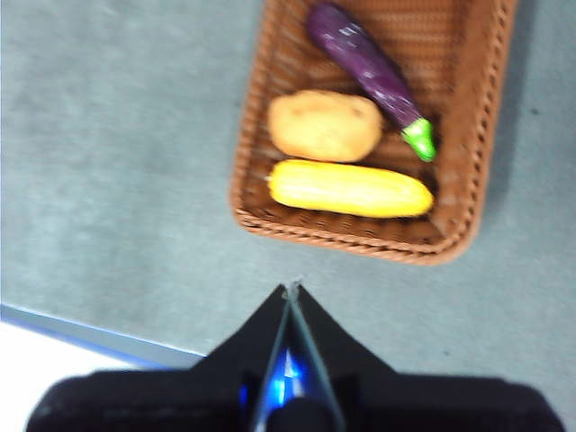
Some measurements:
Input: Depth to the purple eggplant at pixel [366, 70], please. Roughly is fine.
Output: Roughly 13 in.
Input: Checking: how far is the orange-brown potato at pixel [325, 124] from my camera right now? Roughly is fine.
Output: Roughly 13 in.
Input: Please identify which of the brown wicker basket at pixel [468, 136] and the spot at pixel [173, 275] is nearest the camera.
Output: The brown wicker basket at pixel [468, 136].
